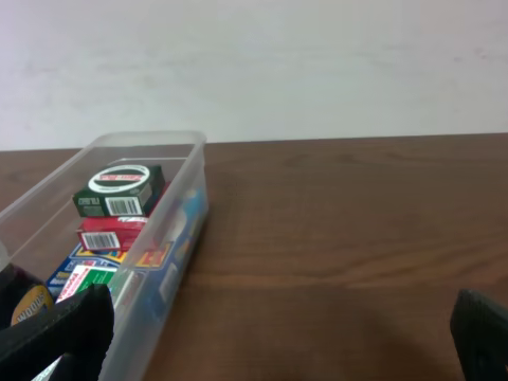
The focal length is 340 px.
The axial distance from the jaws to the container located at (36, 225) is 18 centimeters.
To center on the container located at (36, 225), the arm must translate left.
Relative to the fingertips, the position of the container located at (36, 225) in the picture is higher.
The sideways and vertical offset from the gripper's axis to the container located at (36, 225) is 22 centimeters to the left and 8 centimeters down.
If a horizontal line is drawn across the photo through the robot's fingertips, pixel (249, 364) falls below it.
